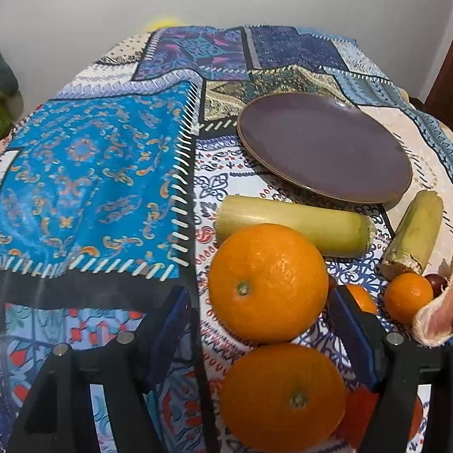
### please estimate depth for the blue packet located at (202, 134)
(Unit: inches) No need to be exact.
No blue packet visible.

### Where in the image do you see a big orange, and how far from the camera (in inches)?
(268, 284), 4 in

